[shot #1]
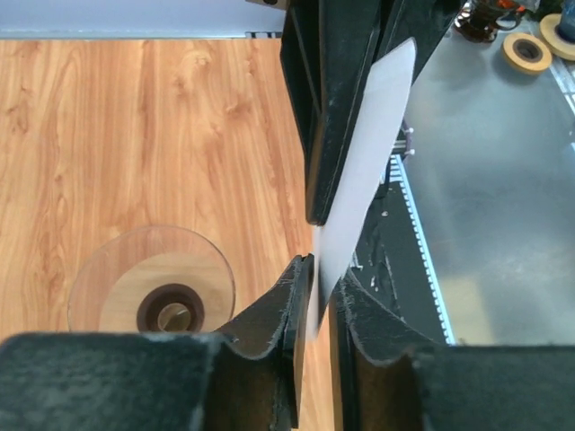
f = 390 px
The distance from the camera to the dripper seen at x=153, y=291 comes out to 36.3 centimeters.
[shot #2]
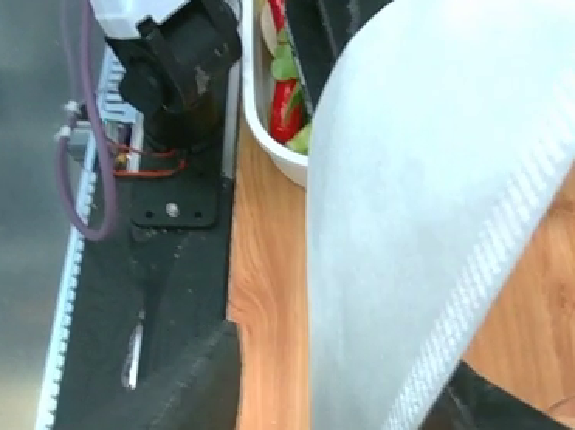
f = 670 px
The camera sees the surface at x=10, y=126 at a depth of 61.3 centimeters.
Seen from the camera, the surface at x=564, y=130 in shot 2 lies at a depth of 6.7 centimeters.
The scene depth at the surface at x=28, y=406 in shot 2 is 48.7 centimeters.
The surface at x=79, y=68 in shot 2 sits 64.6 centimeters from the camera.
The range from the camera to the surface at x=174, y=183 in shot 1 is 57.1 centimeters.
